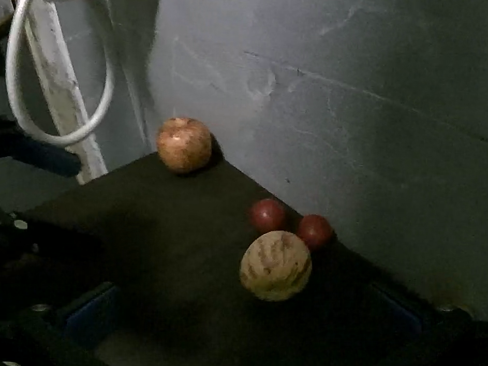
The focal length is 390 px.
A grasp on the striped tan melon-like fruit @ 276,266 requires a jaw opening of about 51 millimetres.
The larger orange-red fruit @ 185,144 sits 420 millimetres from the camera.
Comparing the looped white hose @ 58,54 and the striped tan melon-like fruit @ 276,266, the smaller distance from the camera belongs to the striped tan melon-like fruit.
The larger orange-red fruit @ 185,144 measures 63 millimetres across.
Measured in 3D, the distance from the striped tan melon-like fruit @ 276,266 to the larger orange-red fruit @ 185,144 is 206 millimetres.
